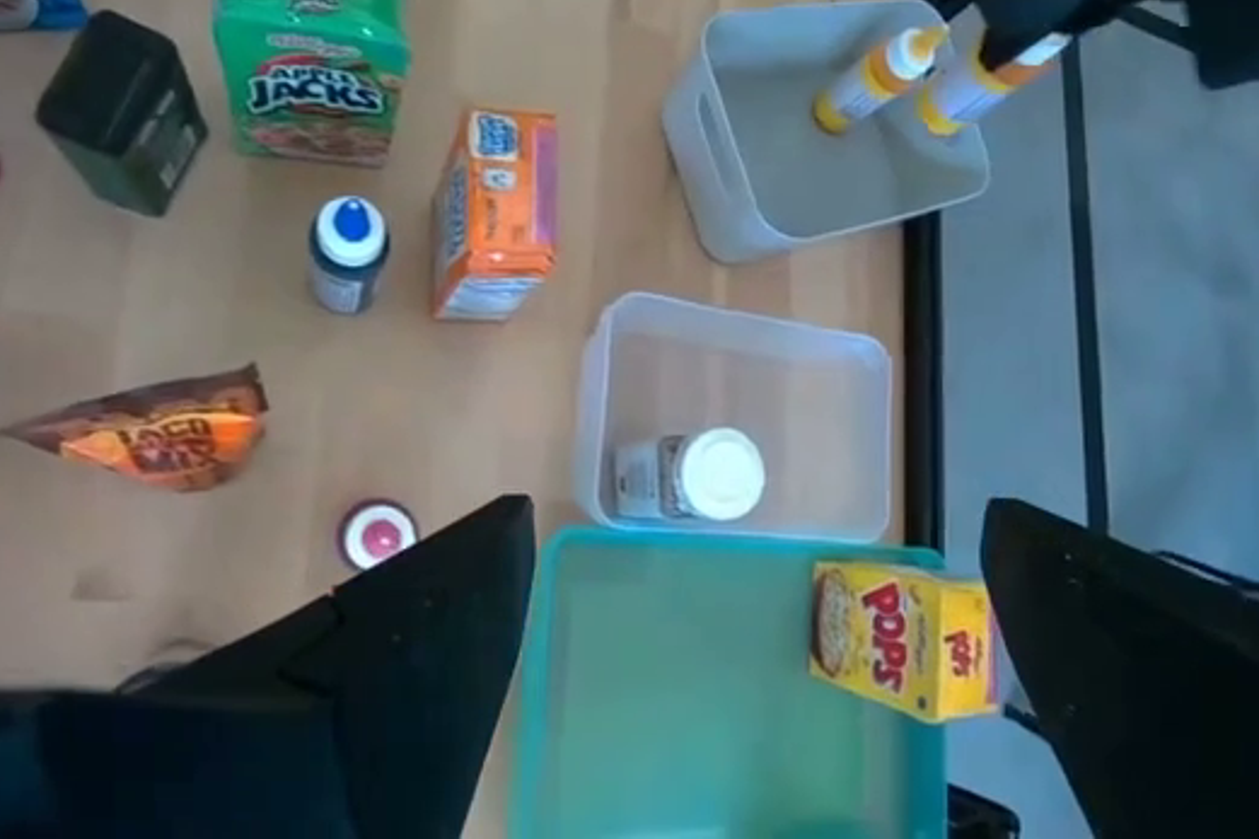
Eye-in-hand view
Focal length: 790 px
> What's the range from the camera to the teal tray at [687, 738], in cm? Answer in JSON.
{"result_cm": 47.1}
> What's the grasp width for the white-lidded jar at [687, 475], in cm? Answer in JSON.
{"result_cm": 3.8}
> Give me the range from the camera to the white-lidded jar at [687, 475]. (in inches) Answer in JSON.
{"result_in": 14.8}
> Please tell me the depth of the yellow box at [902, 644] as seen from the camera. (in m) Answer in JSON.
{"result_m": 0.433}
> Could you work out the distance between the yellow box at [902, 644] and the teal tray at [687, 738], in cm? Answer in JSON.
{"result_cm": 14.2}
